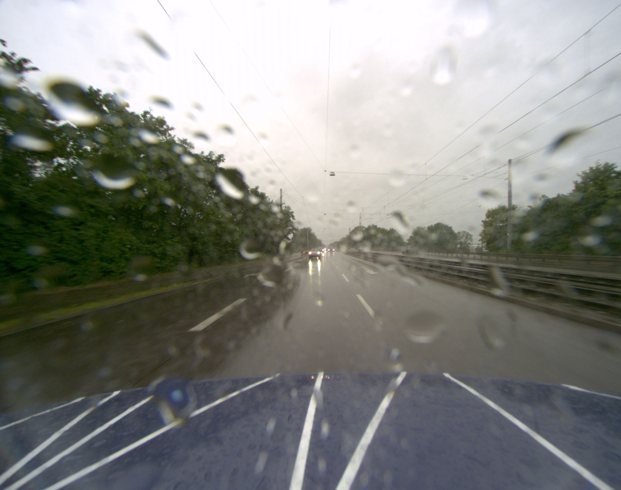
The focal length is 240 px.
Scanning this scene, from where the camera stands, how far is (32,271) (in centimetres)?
908

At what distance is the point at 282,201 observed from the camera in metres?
45.2

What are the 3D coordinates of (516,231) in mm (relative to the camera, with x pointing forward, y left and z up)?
(31721, -27780, 1814)

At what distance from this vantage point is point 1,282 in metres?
8.37

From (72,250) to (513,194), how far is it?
132ft

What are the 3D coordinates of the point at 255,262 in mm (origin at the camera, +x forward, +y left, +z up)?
(26445, 5779, -1868)

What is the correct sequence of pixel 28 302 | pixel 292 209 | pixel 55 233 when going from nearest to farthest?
pixel 28 302
pixel 55 233
pixel 292 209

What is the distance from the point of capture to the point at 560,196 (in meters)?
24.3

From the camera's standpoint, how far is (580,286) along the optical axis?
7.25 m

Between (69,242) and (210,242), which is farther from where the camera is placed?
(210,242)

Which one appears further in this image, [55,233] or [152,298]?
[55,233]

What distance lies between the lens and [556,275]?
1029cm

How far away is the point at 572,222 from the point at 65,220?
120ft

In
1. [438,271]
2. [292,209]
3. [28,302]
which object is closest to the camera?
[28,302]

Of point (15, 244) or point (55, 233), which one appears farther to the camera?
point (55, 233)

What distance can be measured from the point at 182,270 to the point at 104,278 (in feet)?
16.3

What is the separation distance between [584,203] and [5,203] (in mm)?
37676

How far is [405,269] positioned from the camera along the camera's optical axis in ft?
46.7

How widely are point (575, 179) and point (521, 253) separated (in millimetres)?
10216

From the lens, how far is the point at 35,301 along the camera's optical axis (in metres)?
8.53

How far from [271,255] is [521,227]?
32.2 meters

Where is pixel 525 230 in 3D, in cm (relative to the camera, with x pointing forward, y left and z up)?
(2808, -2578, 176)

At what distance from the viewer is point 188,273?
53.3 feet
